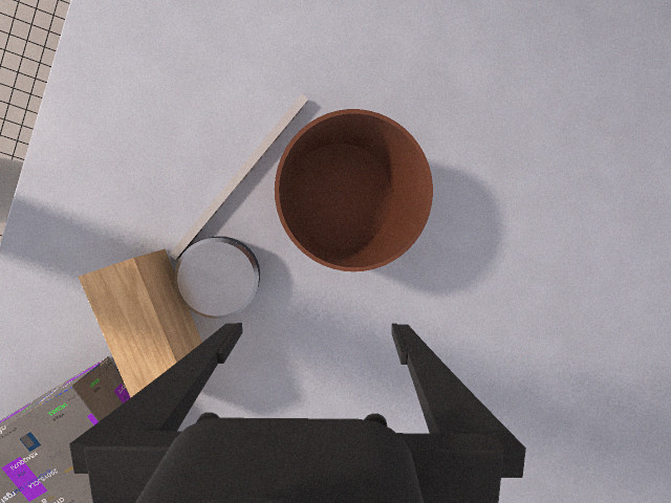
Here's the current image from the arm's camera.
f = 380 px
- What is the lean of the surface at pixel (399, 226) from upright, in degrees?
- About 6°.
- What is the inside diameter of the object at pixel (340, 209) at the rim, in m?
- About 0.14 meters.
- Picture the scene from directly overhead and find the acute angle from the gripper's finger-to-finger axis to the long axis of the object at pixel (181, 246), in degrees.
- About 50°.
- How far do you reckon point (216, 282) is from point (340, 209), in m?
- About 0.15 meters.
